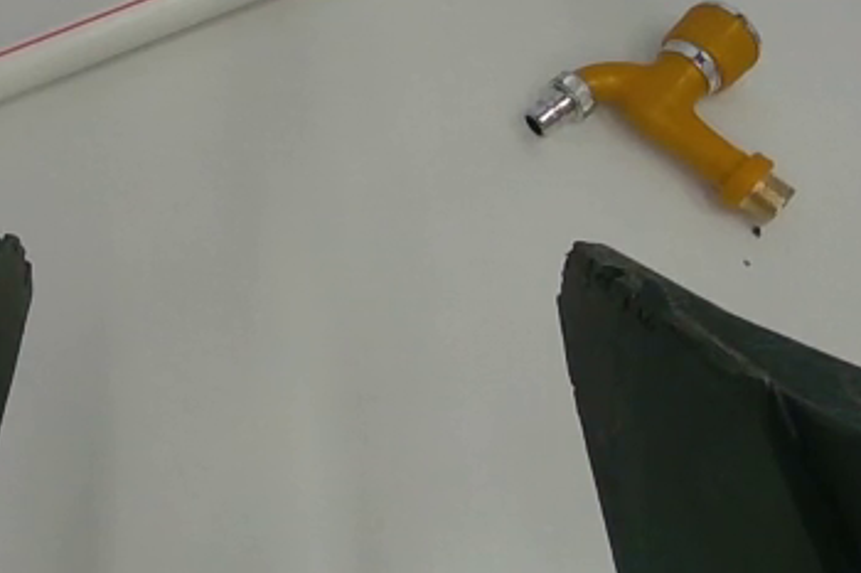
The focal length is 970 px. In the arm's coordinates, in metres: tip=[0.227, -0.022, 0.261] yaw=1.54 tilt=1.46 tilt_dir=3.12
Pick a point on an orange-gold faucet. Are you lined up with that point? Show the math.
Orange-gold faucet: pixel (712, 47)
Going straight down, the gripper lands at: (338, 562)
Error right in the picture: about 0.173 m
Error up in the picture: about 0.205 m
Picture right, in the arm's axes = (cos(yaw), sin(yaw)) = (cos(1.54), sin(1.54)) = (0.031, 1.000)
Picture up, in the arm's axes = (-sin(yaw), cos(yaw)) = (-1.000, 0.031)
Move = error right * picture right + error up * picture up = 0.173 * (0.031, 1.000) + 0.205 * (-1.000, 0.031) = (-0.200, 0.179) m
Goal = tip + move = (0.227, -0.022) + (-0.200, 0.179) = (0.027, 0.157) m
Distance to move = sqrt((-0.200)^2 + 0.179^2) = 0.268 m
Lined up (within 0.02 m)? 0.268 >= 0.02, so no
